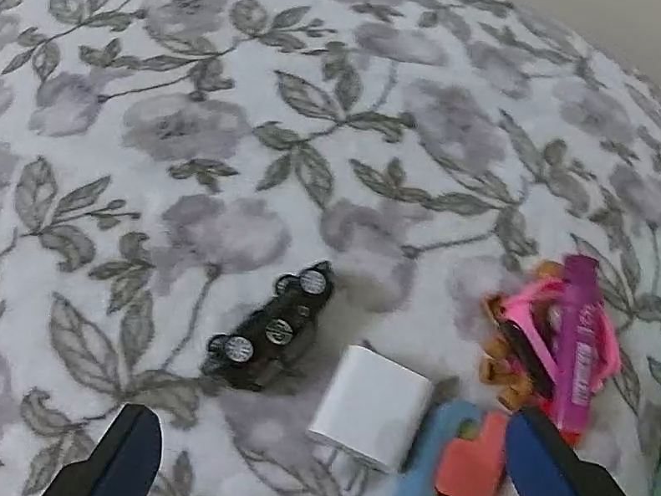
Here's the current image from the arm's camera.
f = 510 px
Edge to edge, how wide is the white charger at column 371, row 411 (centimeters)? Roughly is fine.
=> 4 centimeters
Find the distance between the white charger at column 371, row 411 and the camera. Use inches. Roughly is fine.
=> 8 inches
